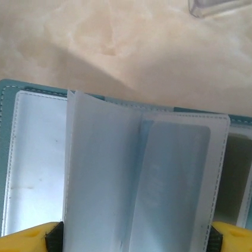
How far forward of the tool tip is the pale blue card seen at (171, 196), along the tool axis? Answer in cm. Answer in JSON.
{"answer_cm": 0.9}

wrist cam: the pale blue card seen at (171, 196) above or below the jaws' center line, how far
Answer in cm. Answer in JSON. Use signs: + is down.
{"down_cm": -1.2}

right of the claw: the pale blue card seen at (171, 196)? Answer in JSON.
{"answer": true}

